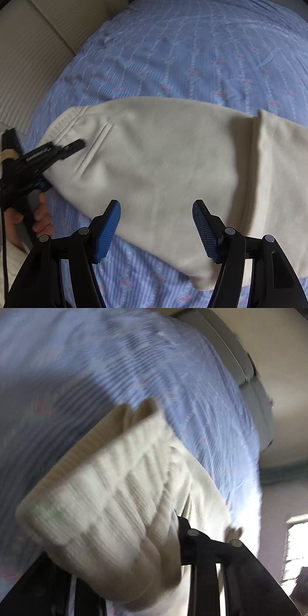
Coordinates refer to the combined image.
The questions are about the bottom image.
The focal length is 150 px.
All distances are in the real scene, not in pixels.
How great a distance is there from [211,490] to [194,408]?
162 millimetres

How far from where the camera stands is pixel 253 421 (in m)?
1.165

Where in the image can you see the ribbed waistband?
(112, 497)

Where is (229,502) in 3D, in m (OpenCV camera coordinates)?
(0.183, 0.095, 0.311)

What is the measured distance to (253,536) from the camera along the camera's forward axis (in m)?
0.580

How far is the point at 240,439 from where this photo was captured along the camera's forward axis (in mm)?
569

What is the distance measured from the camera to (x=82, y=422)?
0.112 meters

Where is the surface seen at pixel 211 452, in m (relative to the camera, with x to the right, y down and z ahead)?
(0.116, -0.018, 0.277)

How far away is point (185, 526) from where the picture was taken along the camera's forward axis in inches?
3.32

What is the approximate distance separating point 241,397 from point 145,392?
1.235 meters

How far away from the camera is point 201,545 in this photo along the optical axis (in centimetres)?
6.7

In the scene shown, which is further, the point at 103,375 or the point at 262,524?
the point at 262,524

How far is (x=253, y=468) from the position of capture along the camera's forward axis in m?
0.739

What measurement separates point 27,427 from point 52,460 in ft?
0.114

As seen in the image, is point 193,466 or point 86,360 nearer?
point 86,360

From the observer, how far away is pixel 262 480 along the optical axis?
185.2cm

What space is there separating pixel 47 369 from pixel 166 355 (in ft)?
0.870

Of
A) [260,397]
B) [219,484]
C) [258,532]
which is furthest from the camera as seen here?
[260,397]
